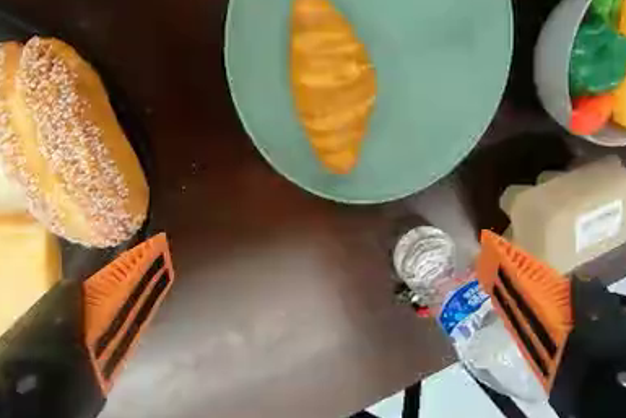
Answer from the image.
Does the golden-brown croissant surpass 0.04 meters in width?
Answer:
Yes
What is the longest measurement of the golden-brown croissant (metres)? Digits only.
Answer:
0.127
